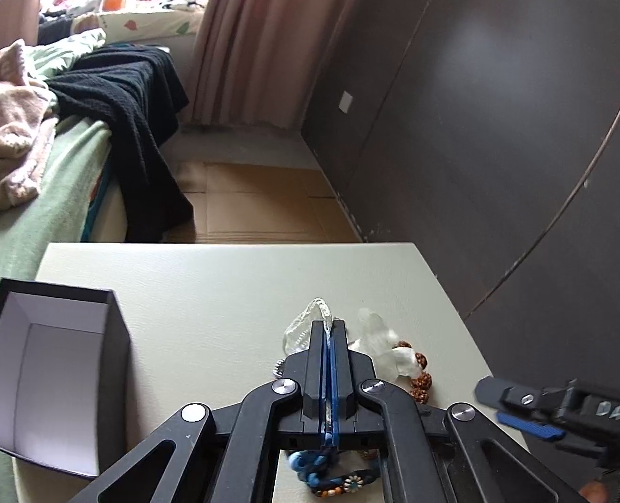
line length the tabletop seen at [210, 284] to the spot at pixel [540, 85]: 28.2in
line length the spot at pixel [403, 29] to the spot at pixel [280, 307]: 41.7in
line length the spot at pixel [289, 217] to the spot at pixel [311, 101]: 33.0in
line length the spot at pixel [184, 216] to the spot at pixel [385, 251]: 27.3in
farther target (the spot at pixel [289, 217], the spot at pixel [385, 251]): the spot at pixel [289, 217]
